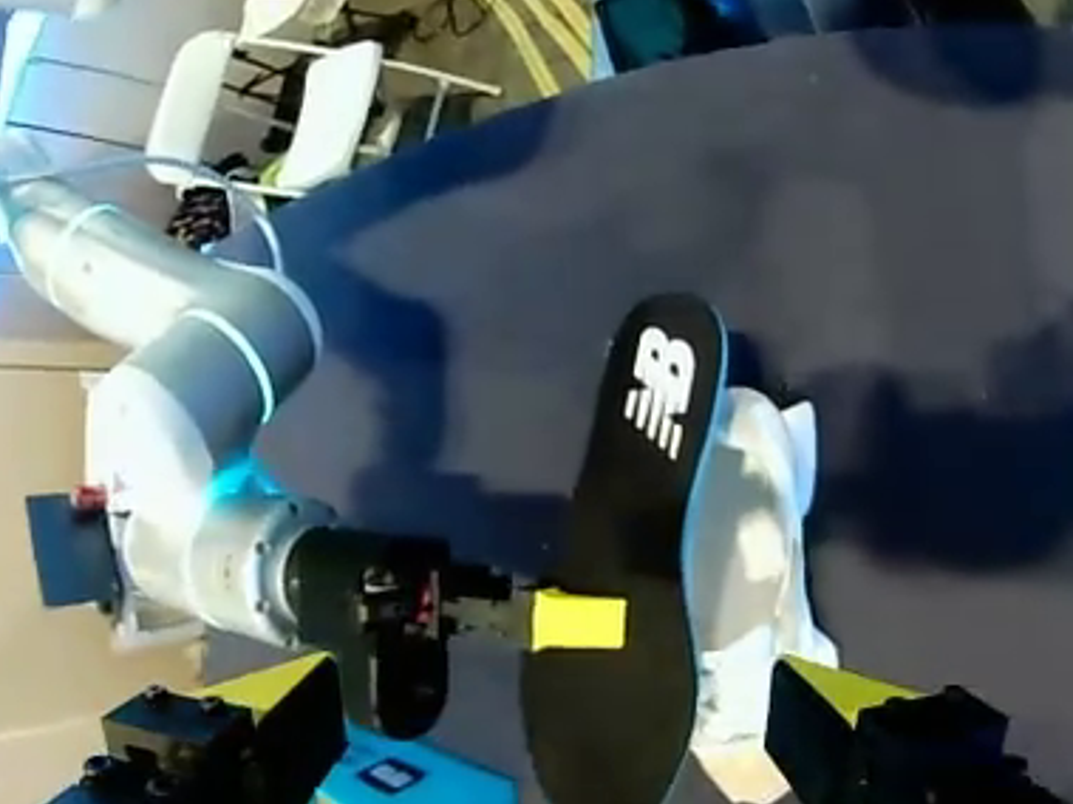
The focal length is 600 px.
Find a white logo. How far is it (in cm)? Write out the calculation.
Position in the image: (666, 360)
Edges: (650, 436), (670, 338)
Apparent size = √((670 − 650)² + (436 − 338)²) = 100 px
Real size ≈ 4.6 cm
Distance from the camera = focal length × real size / apparent size = 600 × 4.6 / 100 = 27.6 cm
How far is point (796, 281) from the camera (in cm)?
38.0
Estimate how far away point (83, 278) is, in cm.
34.6
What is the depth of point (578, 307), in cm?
47.3
